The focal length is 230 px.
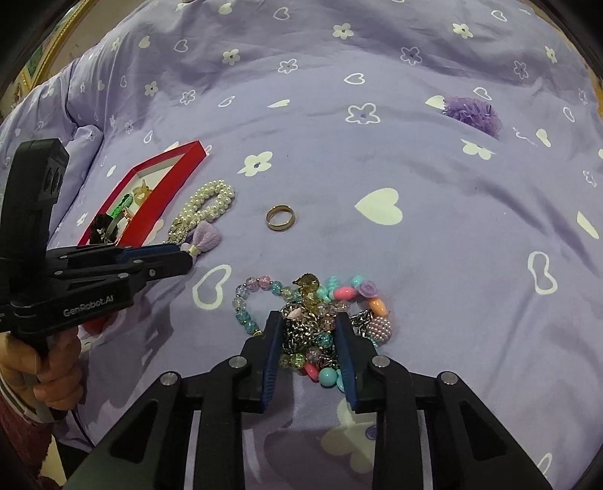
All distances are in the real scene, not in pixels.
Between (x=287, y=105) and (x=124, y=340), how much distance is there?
0.358 metres

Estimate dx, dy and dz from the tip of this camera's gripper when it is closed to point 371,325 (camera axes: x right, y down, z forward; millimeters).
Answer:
(33, -1, -15)

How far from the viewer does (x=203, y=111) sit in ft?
1.228

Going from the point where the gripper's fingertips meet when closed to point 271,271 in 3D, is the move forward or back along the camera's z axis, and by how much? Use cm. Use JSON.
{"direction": "forward", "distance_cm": 2.8}

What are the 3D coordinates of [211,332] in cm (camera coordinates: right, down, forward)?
(-6.2, 4.8, 13.7)

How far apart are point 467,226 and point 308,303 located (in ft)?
0.411

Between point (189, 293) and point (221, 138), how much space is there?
26.0 centimetres

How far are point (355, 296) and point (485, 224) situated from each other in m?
0.116

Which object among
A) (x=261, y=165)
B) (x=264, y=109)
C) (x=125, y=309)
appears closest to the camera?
(x=125, y=309)

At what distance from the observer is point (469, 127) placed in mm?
189

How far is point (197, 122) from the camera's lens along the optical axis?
36.8 cm

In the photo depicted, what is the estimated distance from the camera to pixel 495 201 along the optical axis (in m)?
0.141

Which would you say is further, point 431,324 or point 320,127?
point 320,127

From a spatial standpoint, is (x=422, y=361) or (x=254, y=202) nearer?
(x=422, y=361)

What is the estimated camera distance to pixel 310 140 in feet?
0.774

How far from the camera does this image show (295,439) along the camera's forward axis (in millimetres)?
87

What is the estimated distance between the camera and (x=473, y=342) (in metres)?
0.095

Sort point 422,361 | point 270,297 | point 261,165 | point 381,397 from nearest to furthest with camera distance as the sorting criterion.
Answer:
1. point 381,397
2. point 422,361
3. point 270,297
4. point 261,165

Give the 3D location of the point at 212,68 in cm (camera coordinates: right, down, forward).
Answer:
(-21.1, -42.7, 35.9)

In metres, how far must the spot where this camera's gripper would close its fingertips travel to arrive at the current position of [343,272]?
0.039

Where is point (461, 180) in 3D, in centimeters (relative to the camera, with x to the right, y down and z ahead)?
(13.3, -6.7, 15.8)

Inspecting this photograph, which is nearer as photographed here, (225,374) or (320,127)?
(225,374)

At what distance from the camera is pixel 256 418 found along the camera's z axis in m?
0.097

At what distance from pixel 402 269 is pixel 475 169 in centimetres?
13.0

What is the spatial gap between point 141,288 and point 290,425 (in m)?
0.118

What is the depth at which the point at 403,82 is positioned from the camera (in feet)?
0.905

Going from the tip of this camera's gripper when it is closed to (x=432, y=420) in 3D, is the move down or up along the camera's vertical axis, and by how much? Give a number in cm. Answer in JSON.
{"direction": "down", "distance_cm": 2.0}
